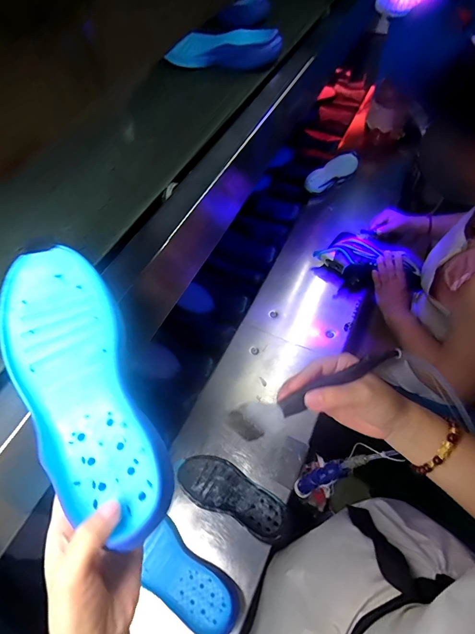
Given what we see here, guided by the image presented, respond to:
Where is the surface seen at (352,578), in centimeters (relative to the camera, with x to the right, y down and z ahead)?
(12.8, 29.2, 39.1)

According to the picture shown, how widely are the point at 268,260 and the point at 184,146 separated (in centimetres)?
51.8

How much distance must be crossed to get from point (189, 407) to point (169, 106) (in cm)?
56.2

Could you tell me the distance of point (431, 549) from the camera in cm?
41.6

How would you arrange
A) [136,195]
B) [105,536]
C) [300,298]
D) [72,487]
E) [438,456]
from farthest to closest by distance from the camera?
[300,298]
[136,195]
[438,456]
[72,487]
[105,536]

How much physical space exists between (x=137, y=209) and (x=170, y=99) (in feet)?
0.865

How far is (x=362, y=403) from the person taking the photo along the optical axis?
301 mm

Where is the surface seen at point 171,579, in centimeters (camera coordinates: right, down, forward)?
(-10.0, 39.9, 53.3)

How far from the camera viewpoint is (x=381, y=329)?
2.731ft

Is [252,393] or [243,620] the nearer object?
[243,620]

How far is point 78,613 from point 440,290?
2.348 feet

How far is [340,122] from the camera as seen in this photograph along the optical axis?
1.482 meters

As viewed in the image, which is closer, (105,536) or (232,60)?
(105,536)

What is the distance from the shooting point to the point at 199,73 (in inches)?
24.43

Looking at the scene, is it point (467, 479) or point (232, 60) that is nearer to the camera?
point (467, 479)

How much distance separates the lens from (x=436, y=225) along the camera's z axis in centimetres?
92.0

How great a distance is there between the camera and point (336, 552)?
1.429ft

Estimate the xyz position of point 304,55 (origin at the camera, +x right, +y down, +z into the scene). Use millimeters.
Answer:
(126, -489, 656)

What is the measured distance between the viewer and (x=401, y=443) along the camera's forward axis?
33.5cm

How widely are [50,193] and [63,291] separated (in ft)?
0.788

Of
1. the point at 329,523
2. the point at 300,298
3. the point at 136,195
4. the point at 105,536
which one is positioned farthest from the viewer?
the point at 300,298

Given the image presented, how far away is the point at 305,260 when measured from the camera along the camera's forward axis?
0.921 metres

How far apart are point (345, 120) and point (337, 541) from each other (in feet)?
5.120
